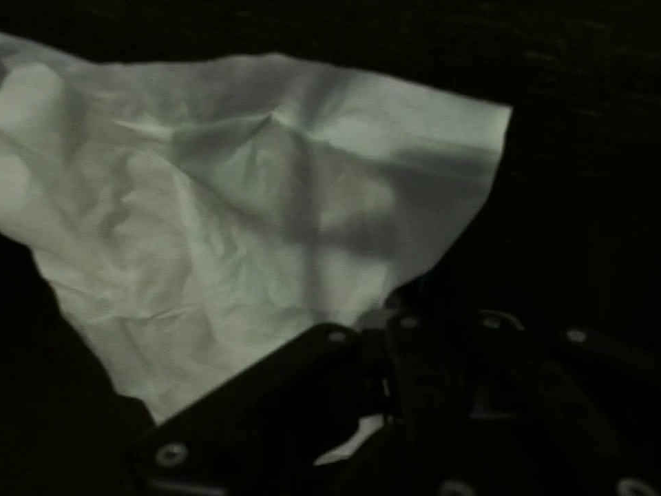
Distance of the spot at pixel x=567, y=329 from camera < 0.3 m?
Yep
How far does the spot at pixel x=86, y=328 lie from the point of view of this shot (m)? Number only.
0.214
